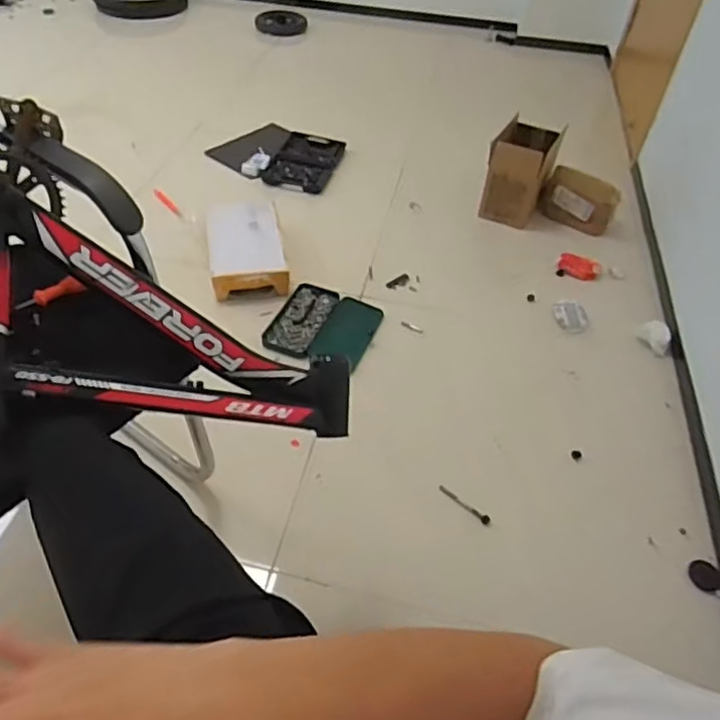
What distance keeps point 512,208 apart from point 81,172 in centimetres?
135.0

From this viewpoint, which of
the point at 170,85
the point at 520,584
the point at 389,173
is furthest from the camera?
the point at 170,85

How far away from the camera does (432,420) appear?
4.756 ft

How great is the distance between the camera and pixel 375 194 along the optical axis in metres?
2.046

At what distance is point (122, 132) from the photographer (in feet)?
7.715

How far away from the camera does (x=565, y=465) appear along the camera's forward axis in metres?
1.358

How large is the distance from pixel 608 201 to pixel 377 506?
113.6 centimetres

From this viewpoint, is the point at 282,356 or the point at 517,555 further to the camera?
the point at 282,356

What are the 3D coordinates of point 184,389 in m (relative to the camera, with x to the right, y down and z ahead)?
(-0.236, 0.039, 0.847)

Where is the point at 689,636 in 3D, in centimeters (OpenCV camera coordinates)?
(57.9, 48.4, 119.0)

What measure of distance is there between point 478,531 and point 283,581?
0.381 m

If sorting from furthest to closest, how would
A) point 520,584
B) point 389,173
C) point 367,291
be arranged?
point 389,173 → point 367,291 → point 520,584

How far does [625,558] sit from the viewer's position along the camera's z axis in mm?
1250

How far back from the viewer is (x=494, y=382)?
5.076 feet

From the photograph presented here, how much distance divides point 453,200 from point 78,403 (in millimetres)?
1491

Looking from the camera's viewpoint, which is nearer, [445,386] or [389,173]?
[445,386]

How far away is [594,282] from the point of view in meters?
1.765

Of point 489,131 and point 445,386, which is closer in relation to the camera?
point 445,386

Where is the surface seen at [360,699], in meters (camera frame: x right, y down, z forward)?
(0.000, 0.176, 0.342)

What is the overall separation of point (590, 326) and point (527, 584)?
70.9 centimetres

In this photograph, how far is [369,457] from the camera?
4.290 ft

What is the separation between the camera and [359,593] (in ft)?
3.834

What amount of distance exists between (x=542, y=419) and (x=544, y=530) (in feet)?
0.852
